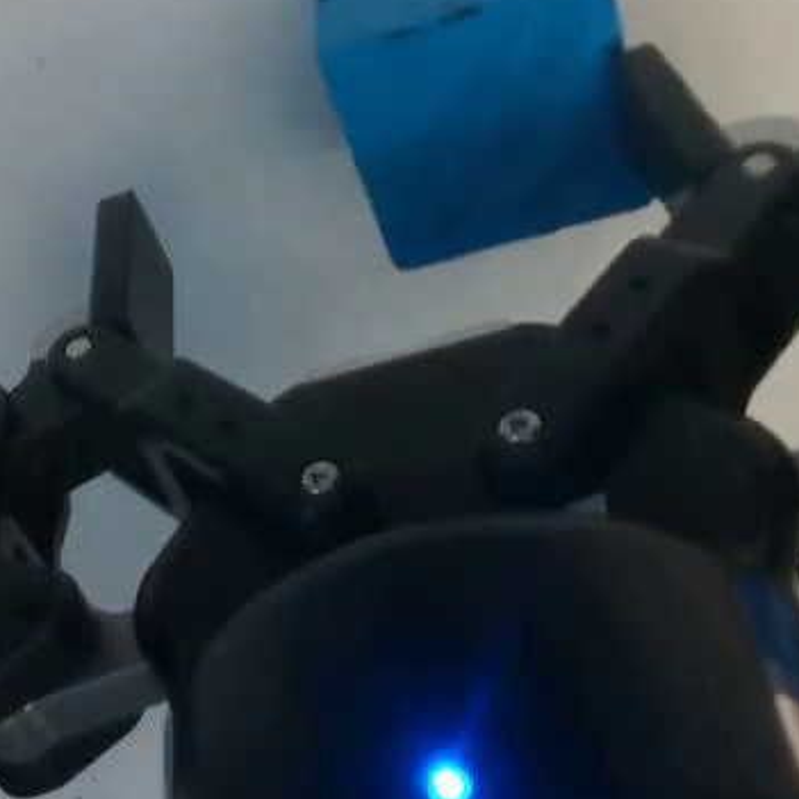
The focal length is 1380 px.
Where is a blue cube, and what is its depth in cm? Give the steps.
Pixel: (470, 55)
Endpoints: (333, 108), (620, 25)
Size in the image = sqrt((620 - 333)**2 + (108 - 25)**2) = 299 px
True size ~ 4.7 cm
Depth = focal length * true size / size in the image = 1380 * 4.7 / 299 = 21.7 cm
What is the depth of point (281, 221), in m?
0.315
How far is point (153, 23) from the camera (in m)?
0.288
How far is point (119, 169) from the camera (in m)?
0.310
